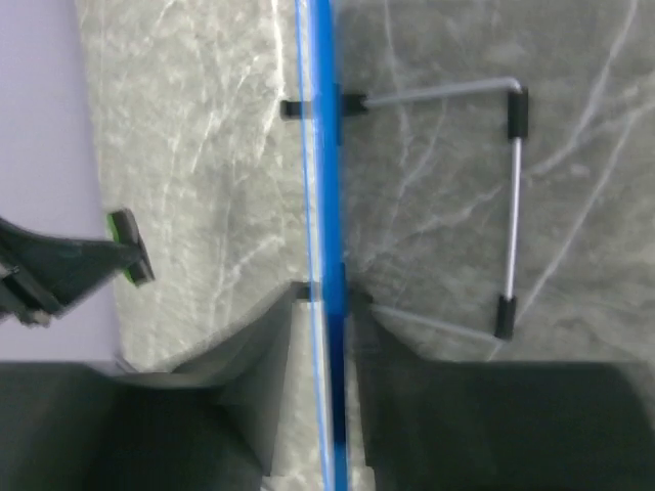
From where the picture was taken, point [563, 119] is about 20.7 cm away.
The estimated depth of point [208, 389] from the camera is 7.2 cm.
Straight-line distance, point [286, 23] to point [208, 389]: 32.5 cm.
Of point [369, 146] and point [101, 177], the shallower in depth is point [369, 146].
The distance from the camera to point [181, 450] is 6.3 cm.
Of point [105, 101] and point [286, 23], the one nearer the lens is point [286, 23].
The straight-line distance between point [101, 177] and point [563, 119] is 67.6 cm.
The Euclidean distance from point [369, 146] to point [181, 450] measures 25.5 cm.
